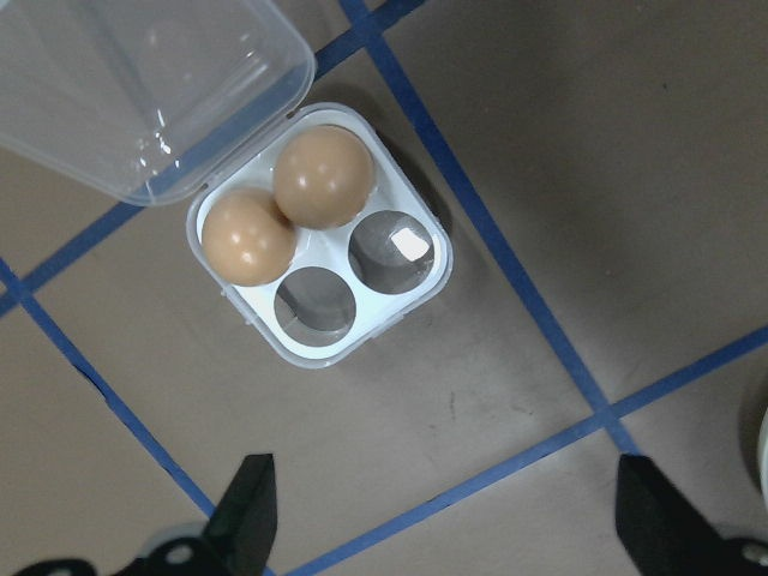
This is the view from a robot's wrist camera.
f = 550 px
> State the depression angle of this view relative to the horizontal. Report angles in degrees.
72
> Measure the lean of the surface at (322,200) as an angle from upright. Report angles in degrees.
81
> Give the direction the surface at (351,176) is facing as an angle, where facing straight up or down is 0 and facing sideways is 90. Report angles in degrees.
38
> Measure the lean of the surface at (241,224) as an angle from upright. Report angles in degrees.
61
